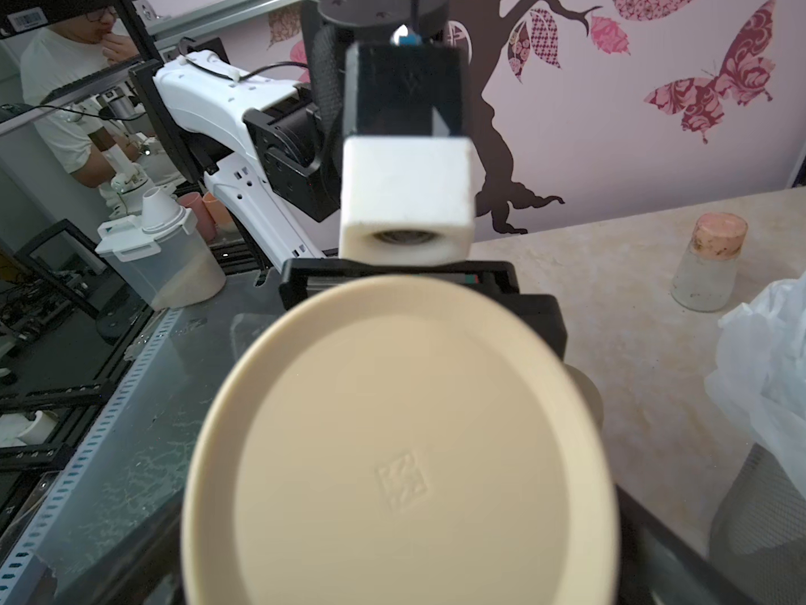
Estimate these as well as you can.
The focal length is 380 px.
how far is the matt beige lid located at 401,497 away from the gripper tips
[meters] Approx. 0.030 m.
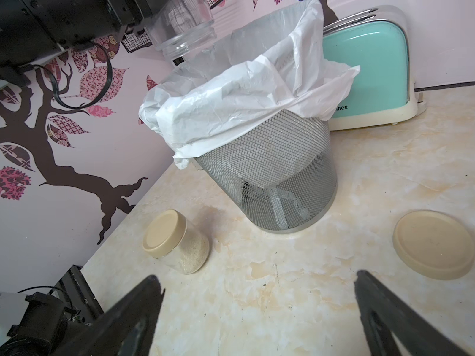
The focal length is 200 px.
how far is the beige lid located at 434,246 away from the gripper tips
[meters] Approx. 0.294 m.
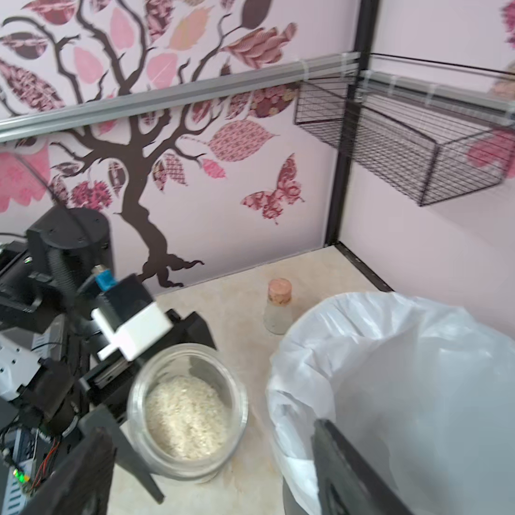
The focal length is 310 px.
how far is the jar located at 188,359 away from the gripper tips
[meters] Approx. 0.127 m.
